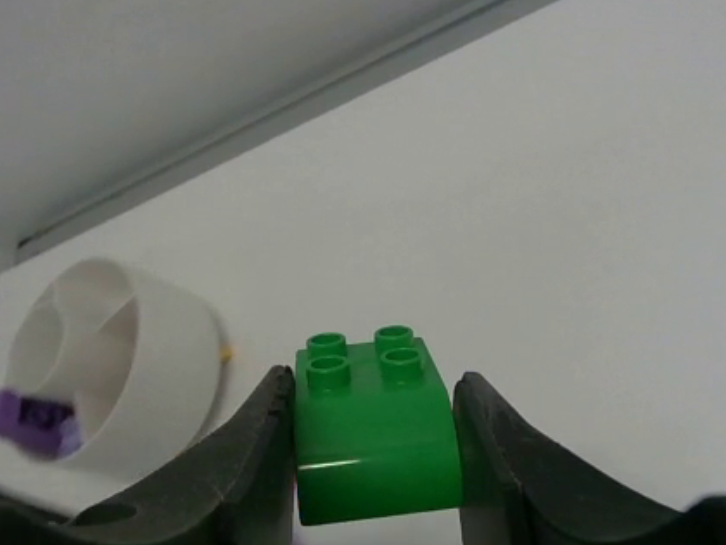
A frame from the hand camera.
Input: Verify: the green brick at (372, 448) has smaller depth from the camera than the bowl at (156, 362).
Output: yes
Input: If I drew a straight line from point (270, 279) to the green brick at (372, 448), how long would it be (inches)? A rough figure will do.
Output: 16 inches
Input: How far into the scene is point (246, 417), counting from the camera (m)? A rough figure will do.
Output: 0.11 metres
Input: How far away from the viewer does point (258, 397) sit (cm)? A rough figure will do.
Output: 13 centimetres
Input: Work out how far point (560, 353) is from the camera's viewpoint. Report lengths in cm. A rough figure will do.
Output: 38 centimetres
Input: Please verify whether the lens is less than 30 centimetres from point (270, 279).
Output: no
